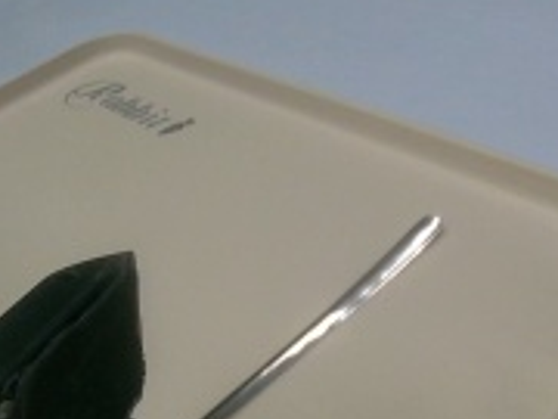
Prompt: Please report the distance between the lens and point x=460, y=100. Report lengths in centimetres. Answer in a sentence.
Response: Its depth is about 33.7 cm.

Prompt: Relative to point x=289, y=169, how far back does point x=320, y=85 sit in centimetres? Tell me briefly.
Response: 6.1 cm, approximately.

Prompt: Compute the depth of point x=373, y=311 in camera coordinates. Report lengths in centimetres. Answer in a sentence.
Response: Its depth is about 23.9 cm.

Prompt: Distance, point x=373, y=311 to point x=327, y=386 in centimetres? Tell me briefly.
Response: Roughly 3.5 cm in a straight line.

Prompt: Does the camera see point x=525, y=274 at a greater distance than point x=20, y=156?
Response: nope

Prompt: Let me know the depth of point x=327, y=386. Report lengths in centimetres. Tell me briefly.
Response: Maybe 21.8 cm.

